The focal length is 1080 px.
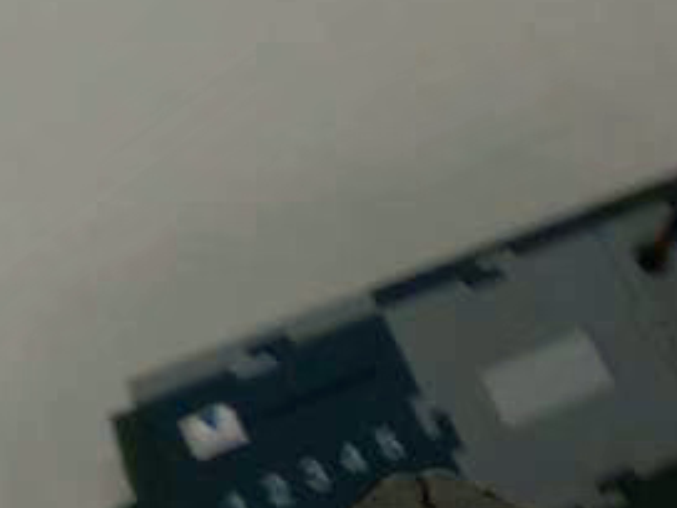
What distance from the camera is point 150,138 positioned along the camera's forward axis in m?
0.513

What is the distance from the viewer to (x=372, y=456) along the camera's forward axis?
1.286ft

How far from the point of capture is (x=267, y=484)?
0.382 meters

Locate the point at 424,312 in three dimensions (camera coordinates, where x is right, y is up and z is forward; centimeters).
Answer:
(3.4, -2.3, 42.1)

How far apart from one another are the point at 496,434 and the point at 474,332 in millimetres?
42

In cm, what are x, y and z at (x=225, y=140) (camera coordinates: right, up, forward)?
(-5.3, 5.3, 51.7)

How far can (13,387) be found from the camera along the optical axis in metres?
0.453

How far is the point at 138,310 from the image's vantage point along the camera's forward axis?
475 millimetres

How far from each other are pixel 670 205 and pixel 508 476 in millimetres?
141

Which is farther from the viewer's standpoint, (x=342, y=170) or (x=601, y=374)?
(x=342, y=170)

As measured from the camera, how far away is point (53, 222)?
0.488 meters

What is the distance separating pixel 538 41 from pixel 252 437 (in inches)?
11.22

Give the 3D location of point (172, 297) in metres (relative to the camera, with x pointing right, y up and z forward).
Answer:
(-0.073, -0.020, 0.479)

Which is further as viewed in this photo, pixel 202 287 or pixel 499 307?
pixel 202 287

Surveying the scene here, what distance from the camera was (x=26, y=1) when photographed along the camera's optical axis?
538 millimetres

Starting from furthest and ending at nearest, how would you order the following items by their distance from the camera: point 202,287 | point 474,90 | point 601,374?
1. point 474,90
2. point 202,287
3. point 601,374

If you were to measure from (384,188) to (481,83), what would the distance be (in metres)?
0.081

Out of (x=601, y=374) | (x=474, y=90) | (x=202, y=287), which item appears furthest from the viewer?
(x=474, y=90)

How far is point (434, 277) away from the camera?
0.428m

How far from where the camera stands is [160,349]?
468mm

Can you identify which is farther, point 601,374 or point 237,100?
point 237,100

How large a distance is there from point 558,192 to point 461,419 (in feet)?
0.545

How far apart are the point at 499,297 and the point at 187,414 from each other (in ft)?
0.431
